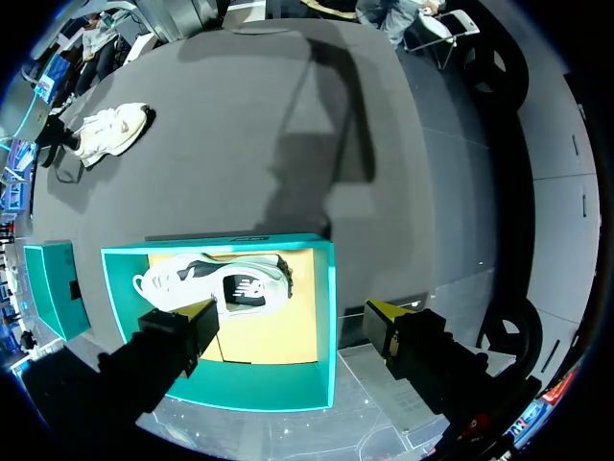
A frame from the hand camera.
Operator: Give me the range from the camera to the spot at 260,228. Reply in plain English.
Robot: The range from the camera to the spot at 260,228 is 0.368 m.
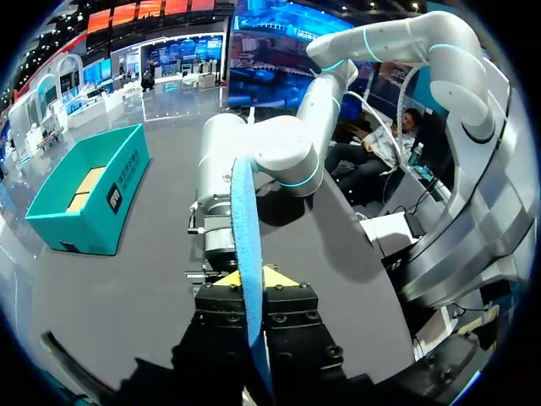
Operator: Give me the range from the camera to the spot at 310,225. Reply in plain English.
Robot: The range from the camera to the spot at 310,225 is 0.415 m.
